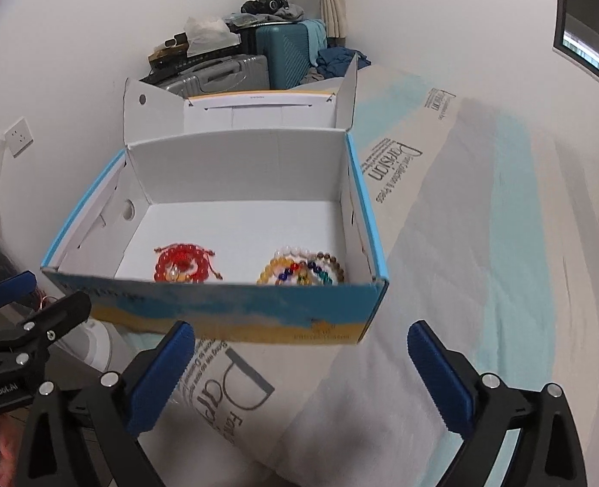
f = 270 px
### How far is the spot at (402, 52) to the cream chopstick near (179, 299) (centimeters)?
This image doesn't seem to have a cream chopstick in it.

### distance camera the spot at (148, 208)
Measure in centimeters.
40.2 centimetres

### Does the photo show a bed? Answer yes or no.
Yes

